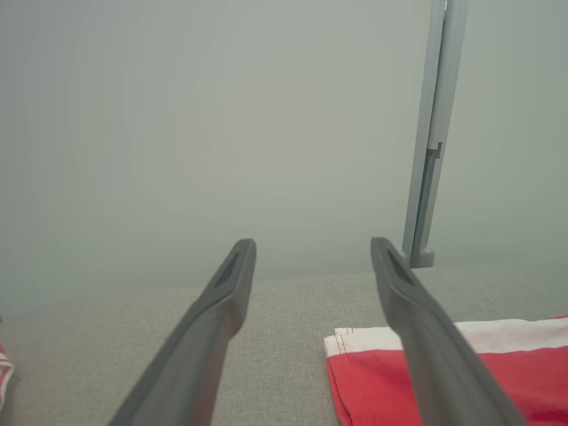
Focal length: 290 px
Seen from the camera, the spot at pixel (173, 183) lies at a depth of 612 mm.
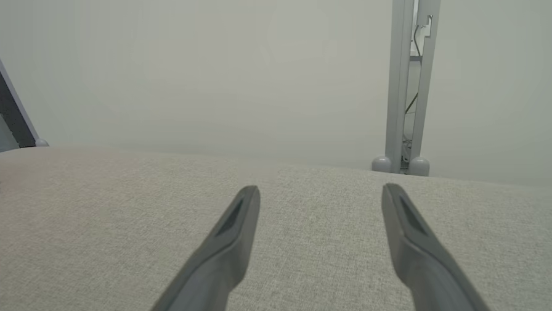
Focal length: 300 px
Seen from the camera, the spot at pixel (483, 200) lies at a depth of 258 mm.
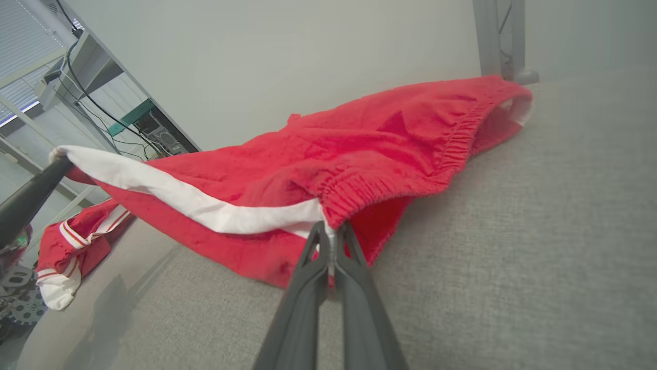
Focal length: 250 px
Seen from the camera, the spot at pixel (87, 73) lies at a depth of 919 mm.
